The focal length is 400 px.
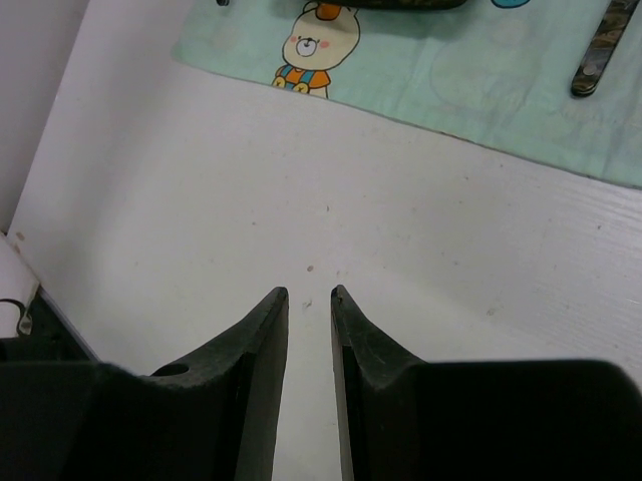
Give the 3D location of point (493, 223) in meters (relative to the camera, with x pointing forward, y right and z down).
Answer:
(0.233, 0.100, -0.011)

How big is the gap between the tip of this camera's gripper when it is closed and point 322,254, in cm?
14.5

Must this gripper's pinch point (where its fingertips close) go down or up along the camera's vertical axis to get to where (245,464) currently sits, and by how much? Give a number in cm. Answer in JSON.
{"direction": "down", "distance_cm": 2.6}

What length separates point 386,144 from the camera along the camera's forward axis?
0.28 metres

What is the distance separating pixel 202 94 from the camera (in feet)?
1.30

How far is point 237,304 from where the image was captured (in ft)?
1.09

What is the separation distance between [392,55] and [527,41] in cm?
8.8

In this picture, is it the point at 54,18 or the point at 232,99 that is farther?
the point at 54,18

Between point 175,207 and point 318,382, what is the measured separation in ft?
0.75

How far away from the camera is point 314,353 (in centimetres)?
28.6

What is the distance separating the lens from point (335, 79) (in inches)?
12.14

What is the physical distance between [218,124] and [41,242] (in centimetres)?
35.0

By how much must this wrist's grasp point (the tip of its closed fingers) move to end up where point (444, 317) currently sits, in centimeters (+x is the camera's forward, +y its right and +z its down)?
(9.1, 7.9, 2.6)

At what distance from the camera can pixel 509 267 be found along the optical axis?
0.738ft

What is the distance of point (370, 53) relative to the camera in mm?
293

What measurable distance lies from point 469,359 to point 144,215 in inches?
13.69

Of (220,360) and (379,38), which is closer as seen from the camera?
(220,360)

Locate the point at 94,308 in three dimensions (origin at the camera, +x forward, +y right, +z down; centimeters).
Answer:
(44.7, -25.9, 7.4)

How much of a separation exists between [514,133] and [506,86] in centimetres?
3.1

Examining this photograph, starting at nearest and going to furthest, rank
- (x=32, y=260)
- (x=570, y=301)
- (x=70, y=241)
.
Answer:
(x=570, y=301) < (x=70, y=241) < (x=32, y=260)

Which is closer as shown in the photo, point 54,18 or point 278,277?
point 278,277

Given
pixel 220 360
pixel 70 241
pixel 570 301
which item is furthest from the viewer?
pixel 70 241

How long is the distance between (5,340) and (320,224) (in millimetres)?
380

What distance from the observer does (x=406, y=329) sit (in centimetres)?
25.2

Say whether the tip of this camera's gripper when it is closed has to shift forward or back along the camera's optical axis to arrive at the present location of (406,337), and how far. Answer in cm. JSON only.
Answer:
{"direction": "forward", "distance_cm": 10.3}

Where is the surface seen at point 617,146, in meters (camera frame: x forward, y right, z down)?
(0.203, 0.153, -0.050)

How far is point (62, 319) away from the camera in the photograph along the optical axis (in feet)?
1.57
